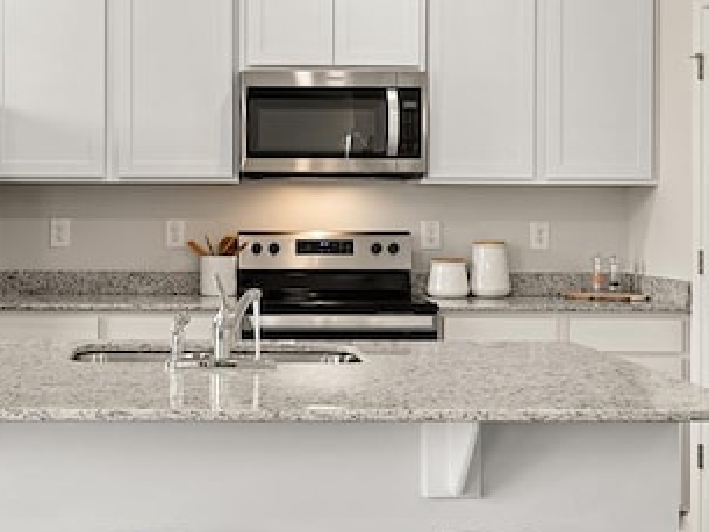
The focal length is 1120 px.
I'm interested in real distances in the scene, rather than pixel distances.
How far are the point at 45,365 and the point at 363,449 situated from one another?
72cm

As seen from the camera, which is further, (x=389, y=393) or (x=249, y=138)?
(x=249, y=138)

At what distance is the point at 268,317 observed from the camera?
4.17m

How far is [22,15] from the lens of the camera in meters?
4.32

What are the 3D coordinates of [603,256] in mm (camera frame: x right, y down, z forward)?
(1074, -42, 5103)

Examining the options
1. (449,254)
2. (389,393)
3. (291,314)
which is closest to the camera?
(389,393)

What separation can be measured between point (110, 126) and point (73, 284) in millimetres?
782

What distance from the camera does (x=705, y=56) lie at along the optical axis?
434 centimetres

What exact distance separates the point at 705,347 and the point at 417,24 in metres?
1.64

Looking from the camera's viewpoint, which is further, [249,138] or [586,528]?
[249,138]

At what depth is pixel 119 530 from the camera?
2270 mm

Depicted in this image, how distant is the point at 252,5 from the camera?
442 cm

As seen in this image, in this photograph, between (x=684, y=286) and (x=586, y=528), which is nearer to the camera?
(x=586, y=528)

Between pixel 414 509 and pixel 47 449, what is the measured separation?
76 centimetres

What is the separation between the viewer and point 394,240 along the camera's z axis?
15.9 feet

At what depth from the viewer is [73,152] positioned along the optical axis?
4388 mm

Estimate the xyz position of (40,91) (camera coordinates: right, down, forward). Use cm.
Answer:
(-124, -69, 435)

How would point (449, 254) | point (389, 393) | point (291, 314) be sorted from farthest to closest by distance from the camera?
point (449, 254)
point (291, 314)
point (389, 393)

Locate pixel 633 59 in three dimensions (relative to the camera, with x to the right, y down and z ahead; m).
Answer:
(1.11, -0.84, 4.72)

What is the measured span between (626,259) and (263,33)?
6.22ft

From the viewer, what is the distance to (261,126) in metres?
4.45

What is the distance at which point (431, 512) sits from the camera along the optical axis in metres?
2.36

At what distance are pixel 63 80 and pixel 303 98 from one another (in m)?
0.96
